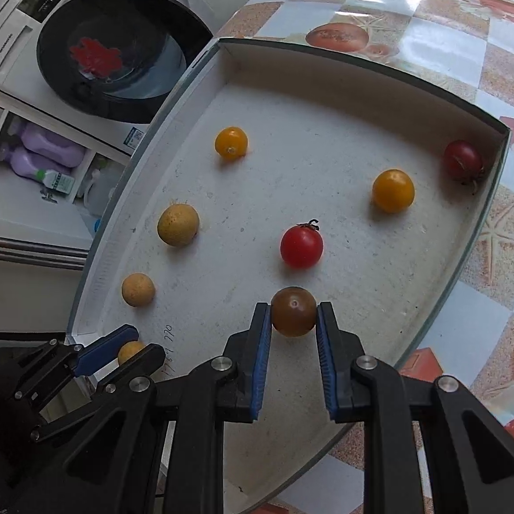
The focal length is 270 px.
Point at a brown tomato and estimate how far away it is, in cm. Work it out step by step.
Location: (293, 311)
Endpoints: (293, 286), (293, 337)
Apparent size = 337 - 286 = 51 px
Real size ≈ 2.4 cm
Distance from the camera = focal length * real size / apparent size = 270 * 2.4 / 51 = 12.7 cm
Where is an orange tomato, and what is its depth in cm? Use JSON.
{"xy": [393, 190], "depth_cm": 12.4}
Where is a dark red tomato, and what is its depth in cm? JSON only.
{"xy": [462, 160], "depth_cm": 11.4}
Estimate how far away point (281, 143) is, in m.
0.167
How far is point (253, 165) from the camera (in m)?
0.171
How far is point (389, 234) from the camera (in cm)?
13.8
